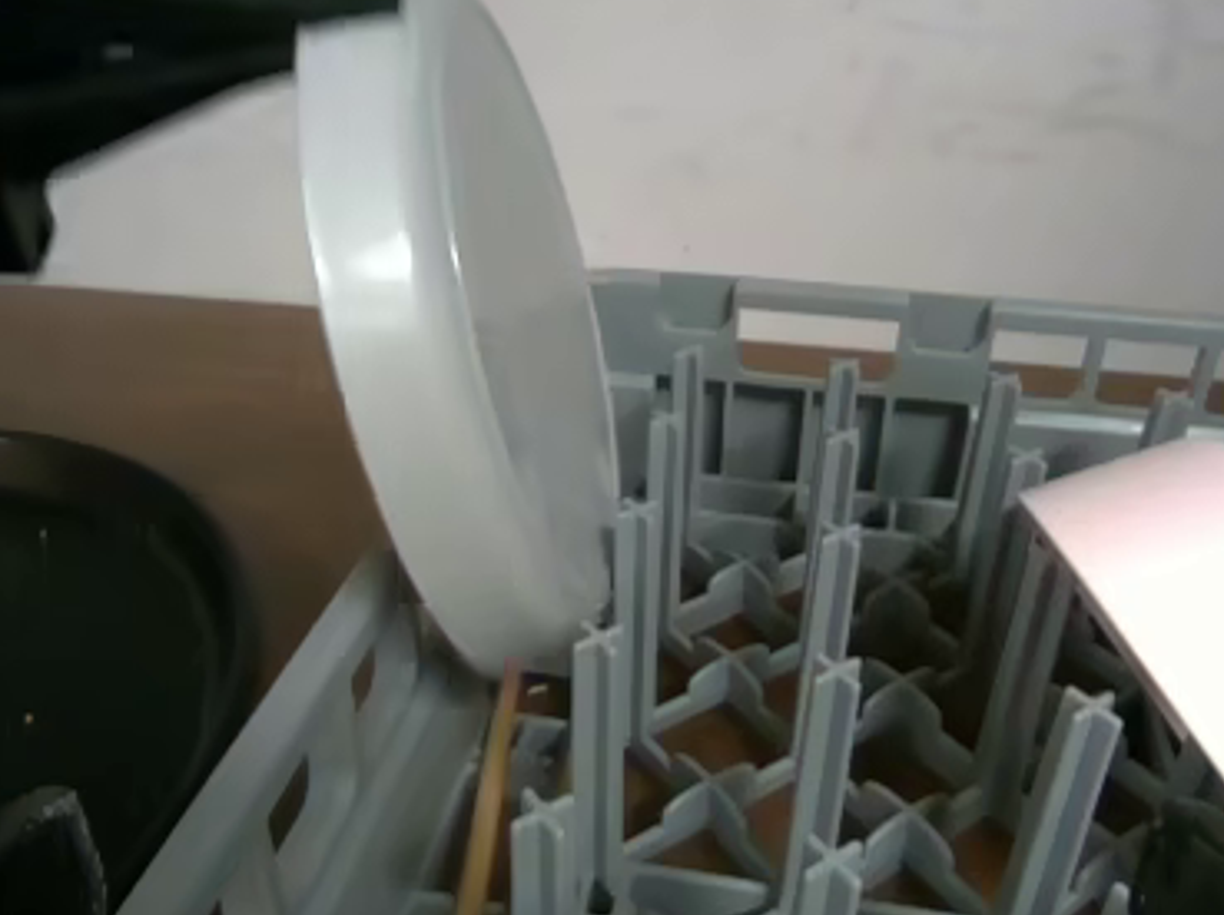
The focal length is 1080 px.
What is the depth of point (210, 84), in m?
0.199
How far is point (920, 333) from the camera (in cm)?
41.7
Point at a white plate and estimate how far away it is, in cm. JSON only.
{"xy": [452, 280], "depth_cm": 19.9}
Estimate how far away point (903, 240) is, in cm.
59.4
